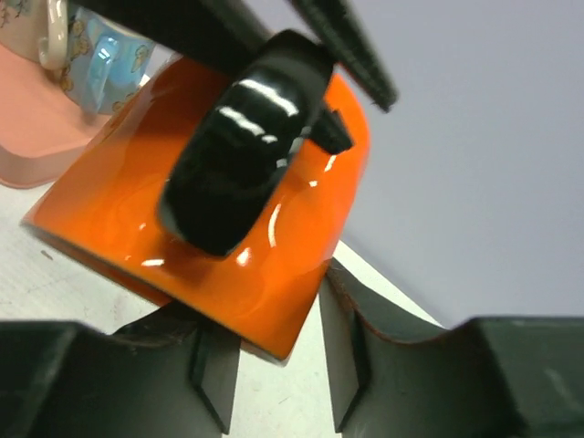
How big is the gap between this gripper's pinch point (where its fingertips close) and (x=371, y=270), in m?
0.519

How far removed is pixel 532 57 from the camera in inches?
17.54

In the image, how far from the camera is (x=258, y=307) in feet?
0.284

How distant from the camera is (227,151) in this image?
61 mm

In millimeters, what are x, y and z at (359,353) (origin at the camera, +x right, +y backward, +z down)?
(14, -70, 27)

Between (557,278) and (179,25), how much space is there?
27.30 inches

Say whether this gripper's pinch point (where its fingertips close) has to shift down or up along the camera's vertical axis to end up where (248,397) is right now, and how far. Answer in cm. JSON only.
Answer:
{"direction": "down", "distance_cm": 15.4}

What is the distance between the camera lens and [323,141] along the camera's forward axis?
0.080m

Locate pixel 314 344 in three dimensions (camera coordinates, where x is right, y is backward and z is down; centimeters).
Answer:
(3.0, -43.8, 15.5)

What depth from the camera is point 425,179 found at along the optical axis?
1.854 feet

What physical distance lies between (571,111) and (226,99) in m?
0.559

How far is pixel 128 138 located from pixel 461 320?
0.720 meters

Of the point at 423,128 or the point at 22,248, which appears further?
the point at 423,128

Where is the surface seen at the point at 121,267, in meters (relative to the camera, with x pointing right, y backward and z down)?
(-0.036, -0.077, 0.011)

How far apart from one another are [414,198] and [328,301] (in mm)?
507

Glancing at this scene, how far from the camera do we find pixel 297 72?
0.066 metres

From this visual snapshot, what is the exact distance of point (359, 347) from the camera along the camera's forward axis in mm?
71

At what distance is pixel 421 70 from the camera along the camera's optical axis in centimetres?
49.4

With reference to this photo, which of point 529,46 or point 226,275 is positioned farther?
point 529,46

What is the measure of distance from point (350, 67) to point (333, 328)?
0.240 ft

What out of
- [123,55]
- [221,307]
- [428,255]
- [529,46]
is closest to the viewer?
[221,307]

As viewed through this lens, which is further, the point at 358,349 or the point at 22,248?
the point at 22,248

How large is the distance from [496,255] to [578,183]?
0.508ft

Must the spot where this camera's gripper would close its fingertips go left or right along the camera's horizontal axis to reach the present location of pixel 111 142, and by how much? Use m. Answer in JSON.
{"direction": "left", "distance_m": 0.041}

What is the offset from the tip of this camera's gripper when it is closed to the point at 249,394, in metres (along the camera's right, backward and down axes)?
(-0.036, -0.197, 0.153)

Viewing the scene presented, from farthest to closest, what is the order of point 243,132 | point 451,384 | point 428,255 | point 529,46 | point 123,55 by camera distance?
point 428,255 → point 529,46 → point 123,55 → point 243,132 → point 451,384

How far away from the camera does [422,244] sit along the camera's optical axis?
0.622 meters
